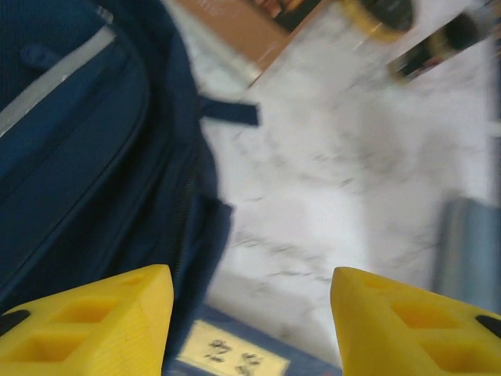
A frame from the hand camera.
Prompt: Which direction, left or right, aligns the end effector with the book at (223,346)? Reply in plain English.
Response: The lateral correction needed for the book at (223,346) is to the left.

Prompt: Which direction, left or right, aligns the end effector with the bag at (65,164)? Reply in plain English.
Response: The lateral correction needed for the bag at (65,164) is to the left.

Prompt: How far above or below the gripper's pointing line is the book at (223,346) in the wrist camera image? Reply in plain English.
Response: In the gripper frame, the book at (223,346)'s up/down displacement from the approach line is 152 mm down.

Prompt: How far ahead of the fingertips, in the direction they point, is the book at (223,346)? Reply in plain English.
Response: In the gripper's forward direction, the gap from the tips to the book at (223,346) measures 76 mm.

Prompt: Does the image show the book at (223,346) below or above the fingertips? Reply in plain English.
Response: In the image, the book at (223,346) is below the fingertips.

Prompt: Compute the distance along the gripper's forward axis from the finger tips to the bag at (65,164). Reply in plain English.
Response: Only counting the approach direction, the bag at (65,164) is forward of the fingertip plane by 79 mm.

